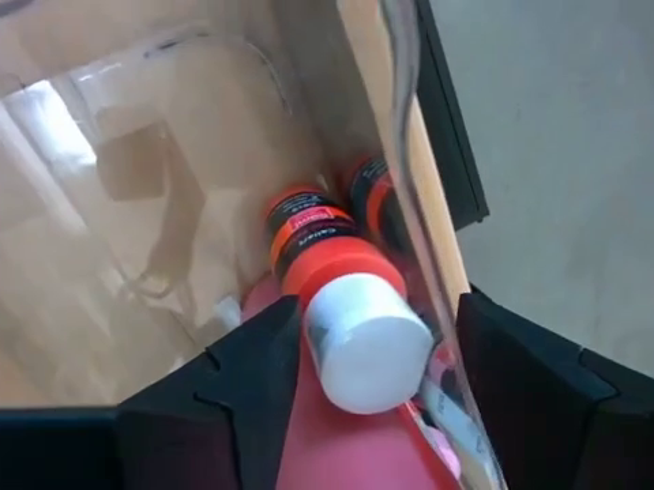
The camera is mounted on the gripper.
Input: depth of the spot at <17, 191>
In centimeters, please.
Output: Its depth is about 16.4 cm.
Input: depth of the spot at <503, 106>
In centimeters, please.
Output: Its depth is about 109.0 cm.
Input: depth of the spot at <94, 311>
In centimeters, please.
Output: Its depth is about 18.6 cm.
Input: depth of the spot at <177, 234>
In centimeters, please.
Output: Its depth is about 18.2 cm.
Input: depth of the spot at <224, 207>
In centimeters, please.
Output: Its depth is about 18.2 cm.
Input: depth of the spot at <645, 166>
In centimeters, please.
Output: Its depth is about 125.8 cm.
